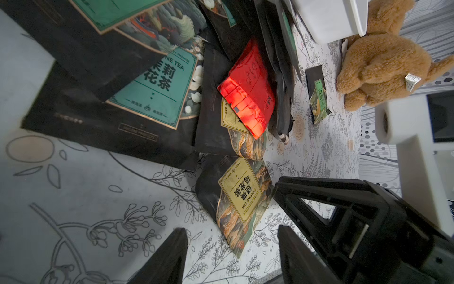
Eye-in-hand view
Let me know the depth of the dark tea bag @ <235, 190>.
roughly 5.6 inches
Compute the lateral displacement of the dark tea bag @ <235, 190> from the center of the fingertips.
right 0.2 inches
